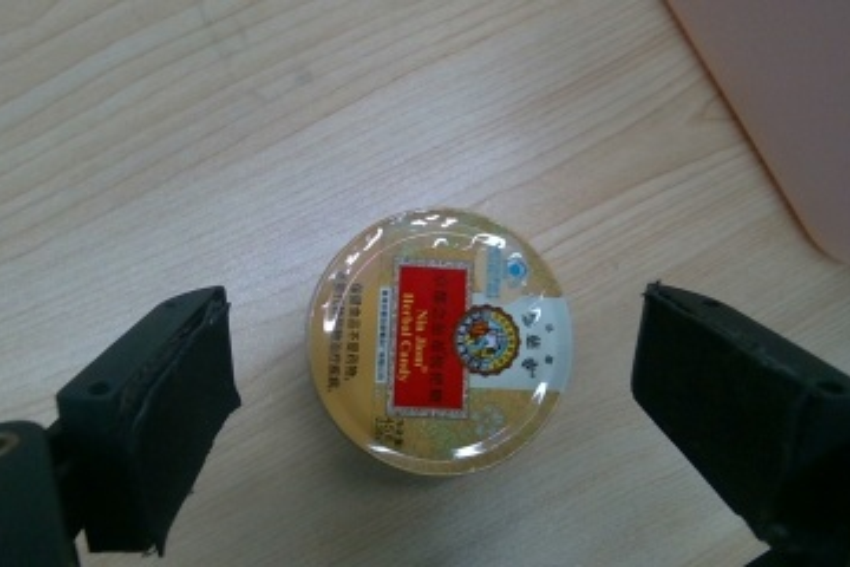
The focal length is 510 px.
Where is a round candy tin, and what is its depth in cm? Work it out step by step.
Location: (440, 324)
Edges: (439, 211), (439, 473)
Apparent span = 473 − 211 = 262 px
Actual span ≈ 6.7 cm
Depth = focal length × actual span ÷ apparent span = 510 × 6.7 ÷ 262 = 13.0 cm
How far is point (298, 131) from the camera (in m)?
0.16
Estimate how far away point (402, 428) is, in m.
0.13
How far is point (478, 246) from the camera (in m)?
0.13
